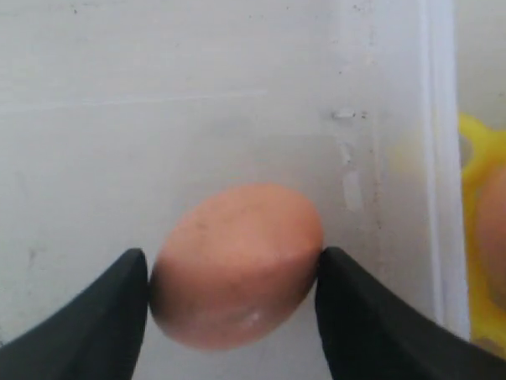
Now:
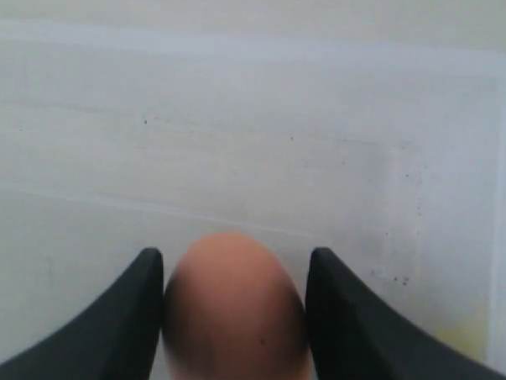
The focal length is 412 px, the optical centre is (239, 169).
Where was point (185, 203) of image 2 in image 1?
[137, 96]
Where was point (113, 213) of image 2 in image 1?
[70, 126]
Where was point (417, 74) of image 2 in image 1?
out of view
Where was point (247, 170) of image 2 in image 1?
[189, 45]
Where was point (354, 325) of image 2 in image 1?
on the gripper
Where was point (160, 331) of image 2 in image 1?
on the gripper
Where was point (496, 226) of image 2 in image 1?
[453, 31]
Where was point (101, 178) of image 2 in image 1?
[46, 95]
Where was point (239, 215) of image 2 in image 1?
[194, 95]
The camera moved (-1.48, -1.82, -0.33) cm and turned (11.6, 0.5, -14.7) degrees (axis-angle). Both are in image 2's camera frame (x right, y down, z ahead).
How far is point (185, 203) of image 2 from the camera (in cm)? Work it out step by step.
Match in image 1: (137, 96)
Lens distortion: small
Without the rotation = (137, 96) rotated by (-11.6, -0.5, 14.7) degrees = (146, 156)
Shift in y = 156 - 203 = -47 px
Pixels from centre = 156 - 169 = -13 px
Depth = (focal length * move down - pixels from centre * move ahead) / shift = (412 * (-1.82) - (-13) * (-0.33)) / (-47) = (-749.84 - 4.29) / (-47) = -754.13 / (-47) = 16.0 cm
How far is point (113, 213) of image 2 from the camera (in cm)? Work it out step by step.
Match in image 1: (70, 126)
Lens distortion: small
Without the rotation = (70, 126) rotated by (-11.6, -0.5, 14.7) degrees = (73, 167)
Shift in y = 167 - 213 = -46 px
Pixels from centre = 167 - 169 = -2 px
Depth = (focal length * move down - pixels from centre * move ahead) / shift = (412 * (-1.82) - (-2) * (-0.33)) / (-46) = (-749.84 - 0.66) / (-46) = -750.5 / (-46) = 16.3 cm
